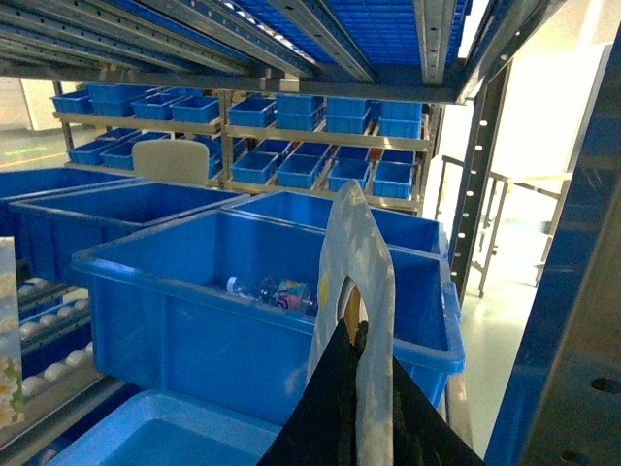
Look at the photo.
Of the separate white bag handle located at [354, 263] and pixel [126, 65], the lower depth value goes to the separate white bag handle located at [354, 263].
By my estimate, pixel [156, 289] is 44.7 centimetres from the camera.
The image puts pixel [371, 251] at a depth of 8.9 centimetres.
